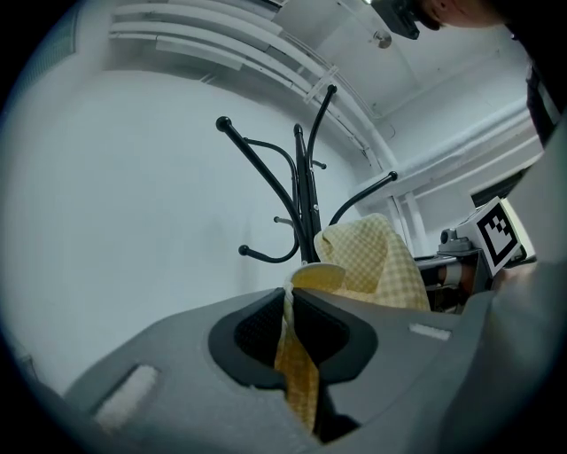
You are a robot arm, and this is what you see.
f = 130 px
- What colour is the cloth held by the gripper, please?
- The cloth is yellow with a pale checked pattern.
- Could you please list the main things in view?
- Coat stand, checked cloth, gripper, wall, ceiling pipes, printed marker
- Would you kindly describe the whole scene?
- A gripper is holding part of a checked cloth in front of a black stand with curved arms. Behind it is a plain pale wall, with white pipes running along the top. On the right there is a black-and-white square marker among some equipment, and part of a person can be seen at the upper edge.
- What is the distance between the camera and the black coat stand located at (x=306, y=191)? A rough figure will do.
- approx. 262 mm
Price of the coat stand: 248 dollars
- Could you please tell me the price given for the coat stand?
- The price given for the coat stand is 248 dollars.
